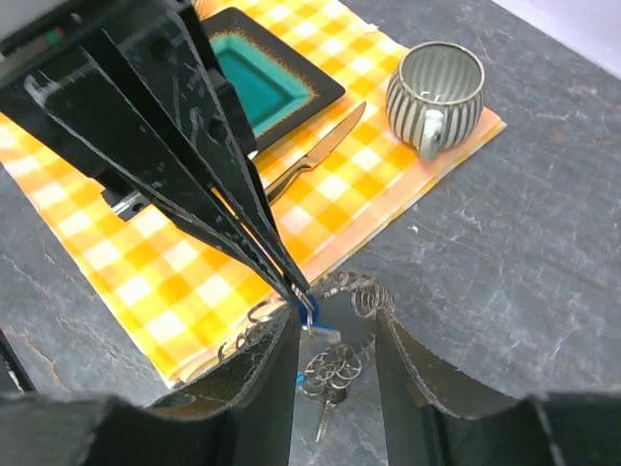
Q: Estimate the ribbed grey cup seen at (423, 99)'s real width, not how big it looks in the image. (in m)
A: Roughly 0.108 meters.
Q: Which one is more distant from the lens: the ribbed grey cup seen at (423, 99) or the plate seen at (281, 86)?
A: The plate.
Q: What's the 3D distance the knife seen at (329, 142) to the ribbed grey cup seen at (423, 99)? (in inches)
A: Roughly 4.5 inches.
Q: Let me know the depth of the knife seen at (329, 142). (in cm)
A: Roughly 46.1 centimeters.
